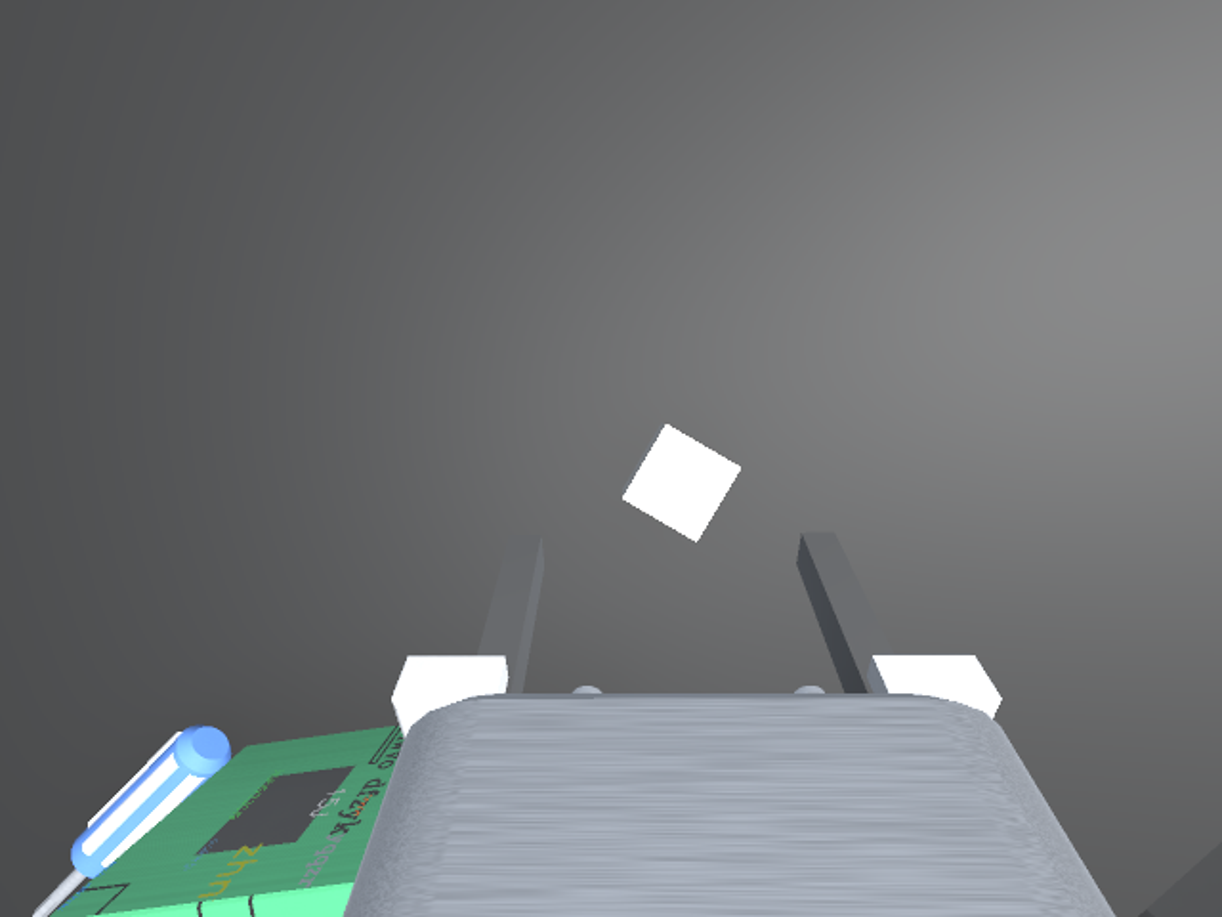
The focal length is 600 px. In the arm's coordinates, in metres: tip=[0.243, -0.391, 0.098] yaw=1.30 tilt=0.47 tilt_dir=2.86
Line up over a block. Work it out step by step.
Block: at (678, 482)
Spot straight below the gripper: (657, 512)
Offset right in the image ≈ 0.006 m
Offset up in the image ≈ 0.013 m
Image right, in the arm's axes = (cos(yaw), sin(yaw)) = (cos(1.30), sin(1.30)) = (0.267, 0.964)
Image up, in the arm's axes = (-sin(yaw), cos(yaw)) = (-0.964, 0.267)
Move = offset right · image right + offset up · image up = 0.006 · (0.267, 0.964) + 0.013 · (-0.964, 0.267) = (-0.011, 0.009) m
Goal = tip + move = (0.243, -0.391) + (-0.011, 0.009) = (0.232, -0.382) m
Length of the move = √((-0.011)² + 0.009²) = 0.014 m
Lined up before moving (within 0.02 m)? 0.014 < 0.02, so yes
